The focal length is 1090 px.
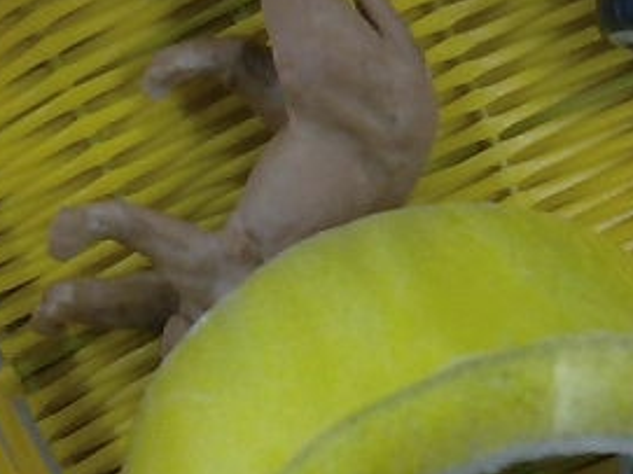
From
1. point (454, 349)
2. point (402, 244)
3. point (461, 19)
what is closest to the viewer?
point (454, 349)

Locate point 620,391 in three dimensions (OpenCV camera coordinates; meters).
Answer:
(0.038, 0.020, 0.137)

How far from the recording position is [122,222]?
7.31 inches

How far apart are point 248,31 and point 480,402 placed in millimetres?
102

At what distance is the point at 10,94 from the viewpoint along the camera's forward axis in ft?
0.699

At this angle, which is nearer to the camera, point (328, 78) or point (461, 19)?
point (328, 78)

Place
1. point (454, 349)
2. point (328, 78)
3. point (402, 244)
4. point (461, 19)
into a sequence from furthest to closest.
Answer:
point (461, 19) → point (328, 78) → point (402, 244) → point (454, 349)

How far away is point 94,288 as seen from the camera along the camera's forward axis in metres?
0.204

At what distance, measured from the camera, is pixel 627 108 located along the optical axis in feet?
0.695

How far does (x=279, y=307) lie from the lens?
15.9 centimetres

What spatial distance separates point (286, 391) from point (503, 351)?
0.096 feet

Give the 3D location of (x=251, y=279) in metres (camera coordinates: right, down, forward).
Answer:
(-0.010, 0.007, 0.169)

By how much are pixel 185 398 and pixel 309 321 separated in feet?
0.074

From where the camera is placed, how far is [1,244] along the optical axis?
21.6 cm

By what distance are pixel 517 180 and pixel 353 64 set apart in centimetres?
4.7

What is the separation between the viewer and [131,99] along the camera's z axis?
0.212 meters

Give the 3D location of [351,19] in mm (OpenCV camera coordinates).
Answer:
(6, -37, 185)

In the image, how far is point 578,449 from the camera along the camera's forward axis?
14.0cm

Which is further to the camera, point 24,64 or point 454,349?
point 24,64

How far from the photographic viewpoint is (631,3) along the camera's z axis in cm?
17.7

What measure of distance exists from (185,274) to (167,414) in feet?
0.103

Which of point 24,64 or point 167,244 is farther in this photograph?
point 24,64
